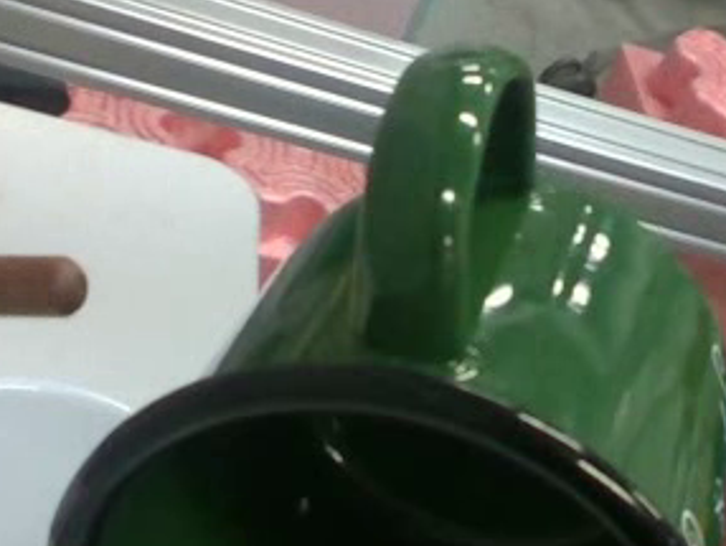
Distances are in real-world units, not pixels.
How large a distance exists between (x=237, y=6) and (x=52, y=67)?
0.118 m

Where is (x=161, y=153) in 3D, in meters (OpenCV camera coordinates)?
(-0.095, -0.056, 0.739)

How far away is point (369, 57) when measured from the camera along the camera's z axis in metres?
0.978

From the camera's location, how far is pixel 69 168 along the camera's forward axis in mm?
711

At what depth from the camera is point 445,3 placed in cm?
218.6

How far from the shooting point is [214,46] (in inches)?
36.69

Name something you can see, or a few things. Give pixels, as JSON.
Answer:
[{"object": "mug", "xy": [506, 532]}]

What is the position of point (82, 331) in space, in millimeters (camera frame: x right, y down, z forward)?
(-116, 25, 644)

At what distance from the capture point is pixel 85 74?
93.5cm

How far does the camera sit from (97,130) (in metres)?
0.733

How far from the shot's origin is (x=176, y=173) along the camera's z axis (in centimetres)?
73.3

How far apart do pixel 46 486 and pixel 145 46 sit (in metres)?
0.426

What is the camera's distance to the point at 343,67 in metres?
0.962
